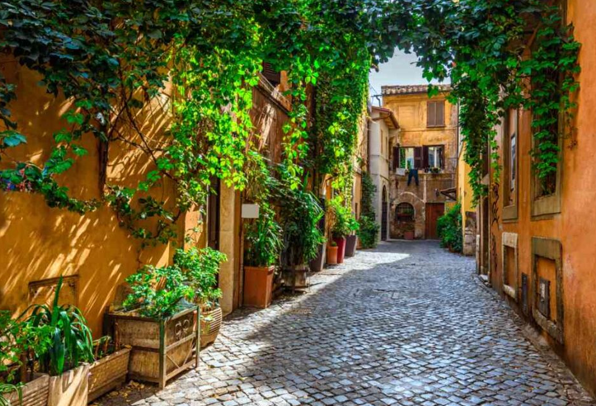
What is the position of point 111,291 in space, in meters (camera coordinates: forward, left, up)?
(4.15, 1.78, -0.85)

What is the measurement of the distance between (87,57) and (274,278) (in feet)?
17.9

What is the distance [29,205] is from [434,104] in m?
27.7

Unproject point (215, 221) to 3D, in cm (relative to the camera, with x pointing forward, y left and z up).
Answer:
(673, 128, -29)

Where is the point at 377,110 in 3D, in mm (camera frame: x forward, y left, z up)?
(21745, -4004, 4641)

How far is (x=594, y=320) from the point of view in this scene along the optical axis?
3493mm

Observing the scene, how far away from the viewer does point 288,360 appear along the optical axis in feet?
14.6

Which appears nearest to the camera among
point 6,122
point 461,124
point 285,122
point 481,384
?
point 6,122

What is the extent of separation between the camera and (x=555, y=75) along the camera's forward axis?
4488 millimetres

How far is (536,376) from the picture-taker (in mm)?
4045

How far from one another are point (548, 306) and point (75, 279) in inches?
196

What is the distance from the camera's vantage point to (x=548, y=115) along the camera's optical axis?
447 cm

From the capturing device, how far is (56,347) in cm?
289

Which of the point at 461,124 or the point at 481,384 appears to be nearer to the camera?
the point at 481,384

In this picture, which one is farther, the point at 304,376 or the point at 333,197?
the point at 333,197

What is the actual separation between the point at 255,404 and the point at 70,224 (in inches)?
83.3

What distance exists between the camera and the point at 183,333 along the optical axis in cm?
402

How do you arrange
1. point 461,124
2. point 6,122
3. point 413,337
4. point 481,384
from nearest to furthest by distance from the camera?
point 6,122, point 481,384, point 413,337, point 461,124

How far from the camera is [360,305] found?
7230 millimetres

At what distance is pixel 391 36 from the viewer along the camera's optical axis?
3.98 meters

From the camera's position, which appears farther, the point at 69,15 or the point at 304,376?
the point at 304,376

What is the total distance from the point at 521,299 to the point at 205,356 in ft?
14.6

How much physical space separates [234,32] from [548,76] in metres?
3.32
